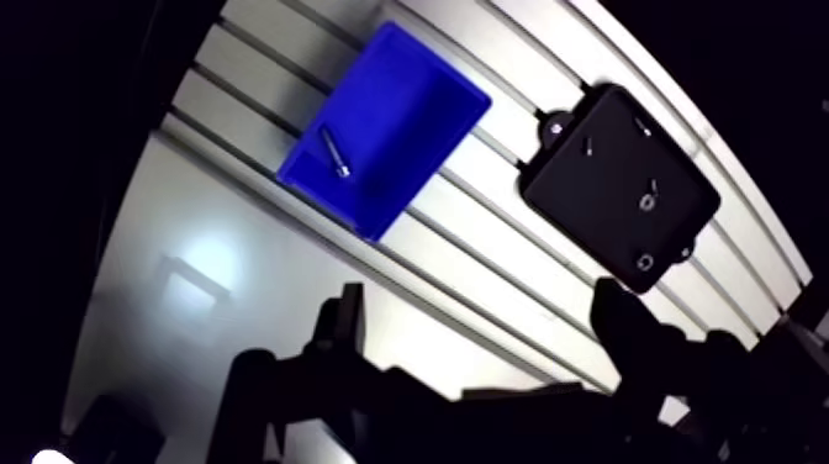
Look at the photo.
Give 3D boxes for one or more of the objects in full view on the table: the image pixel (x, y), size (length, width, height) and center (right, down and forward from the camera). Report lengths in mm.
1. blue plastic bin: [400, 110], [166, 104, 61], [-31, -84, 396] mm

